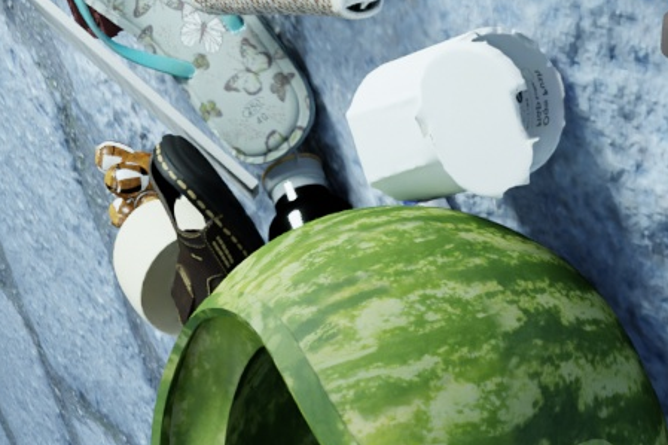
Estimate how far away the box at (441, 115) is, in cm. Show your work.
Endpoints: (346, 115), (565, 115)
Actual size ≈ 10.5 cm
Size in pixels = 565 − 346 = 219 px
Focal length ≈ 1370 px
Distance = focal length × actual size ÷ size in pixels = 1370 × 10.5 ÷ 219 = 65.7 cm
